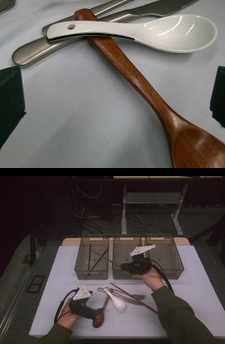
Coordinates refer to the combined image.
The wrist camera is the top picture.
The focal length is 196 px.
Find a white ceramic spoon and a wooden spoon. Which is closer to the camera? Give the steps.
White ceramic spoon: pixel (160, 33), depth ≈ 16.1 cm
Wooden spoon: pixel (143, 87), depth ≈ 12.7 cm
Comparison: 12.7 < 16.1
Closer: wooden spoon
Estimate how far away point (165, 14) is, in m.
0.19
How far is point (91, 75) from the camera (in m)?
0.15
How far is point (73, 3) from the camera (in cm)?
19.3
